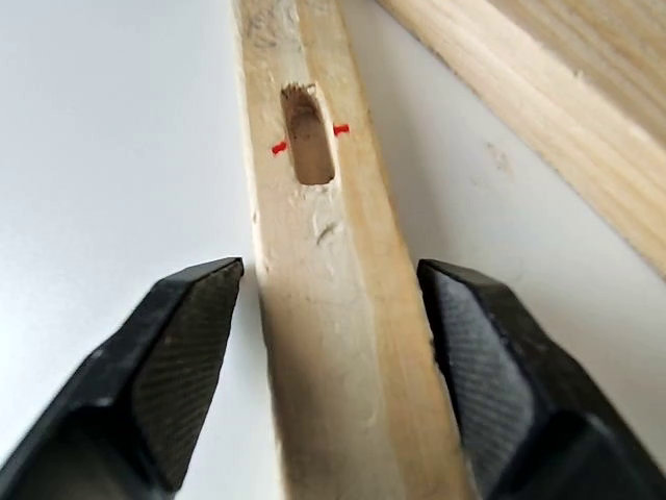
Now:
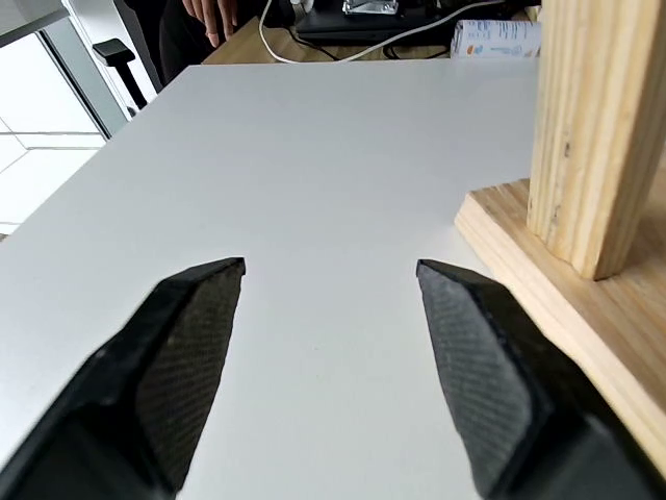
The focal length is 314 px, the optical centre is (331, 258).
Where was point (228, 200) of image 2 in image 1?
out of view
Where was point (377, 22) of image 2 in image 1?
out of view
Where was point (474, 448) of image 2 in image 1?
on the gripper
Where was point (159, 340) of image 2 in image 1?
on the gripper
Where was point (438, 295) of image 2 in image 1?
on the gripper
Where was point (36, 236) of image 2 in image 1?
out of view
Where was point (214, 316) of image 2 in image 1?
on the gripper
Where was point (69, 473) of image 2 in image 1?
on the gripper
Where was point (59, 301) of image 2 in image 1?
out of view
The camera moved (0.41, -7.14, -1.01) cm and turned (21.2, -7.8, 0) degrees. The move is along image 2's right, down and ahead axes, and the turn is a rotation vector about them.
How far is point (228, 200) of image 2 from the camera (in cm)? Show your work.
In image 1: out of view, so can't triangulate
Depth ≈ 24.9 cm
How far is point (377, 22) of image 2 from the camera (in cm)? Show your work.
In image 1: out of view, so can't triangulate
Depth ≈ 44.9 cm
